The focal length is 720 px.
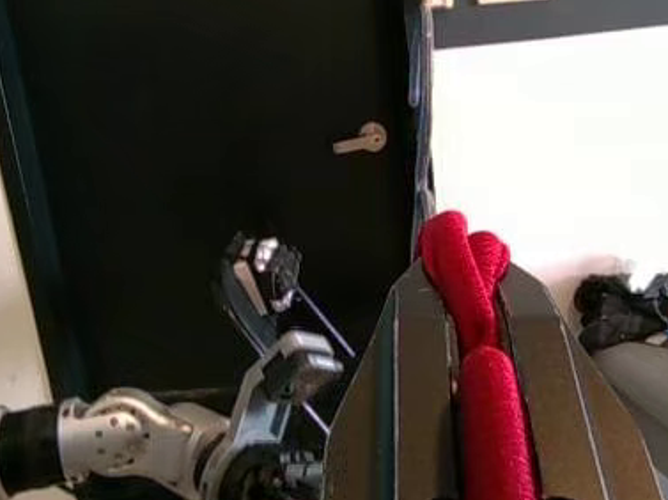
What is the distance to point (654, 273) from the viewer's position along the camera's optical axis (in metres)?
1.716

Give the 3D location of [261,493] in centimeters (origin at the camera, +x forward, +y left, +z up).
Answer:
(52.1, 4.9, -16.6)

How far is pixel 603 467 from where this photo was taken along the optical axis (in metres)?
0.070

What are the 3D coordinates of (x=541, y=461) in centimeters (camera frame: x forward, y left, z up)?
(6.8, -2.0, -2.0)

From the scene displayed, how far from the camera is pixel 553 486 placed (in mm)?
67

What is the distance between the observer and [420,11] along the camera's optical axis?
1.355 metres

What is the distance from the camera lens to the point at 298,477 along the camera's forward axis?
0.524 meters

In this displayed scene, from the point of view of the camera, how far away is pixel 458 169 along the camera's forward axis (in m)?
1.516

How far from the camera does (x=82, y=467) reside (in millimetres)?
525

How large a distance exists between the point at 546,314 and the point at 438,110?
1.416 metres

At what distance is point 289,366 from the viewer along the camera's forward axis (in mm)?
523

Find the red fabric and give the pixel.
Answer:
(484, 468)
